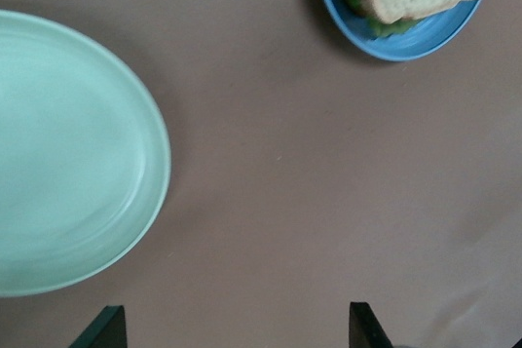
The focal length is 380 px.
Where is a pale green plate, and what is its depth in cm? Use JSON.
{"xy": [38, 150], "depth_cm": 26.7}
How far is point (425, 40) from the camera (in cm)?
35.7
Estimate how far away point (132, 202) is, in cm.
30.1
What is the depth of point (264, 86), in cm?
32.8
